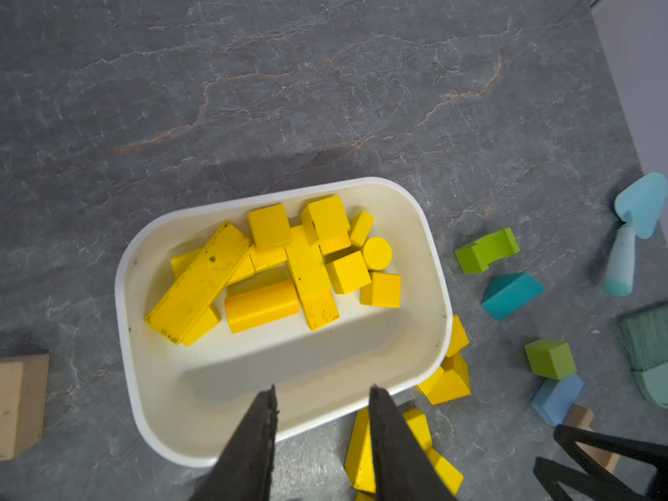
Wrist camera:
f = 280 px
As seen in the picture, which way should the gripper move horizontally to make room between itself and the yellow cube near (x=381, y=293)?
Left
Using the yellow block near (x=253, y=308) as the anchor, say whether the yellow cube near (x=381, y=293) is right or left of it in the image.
Right
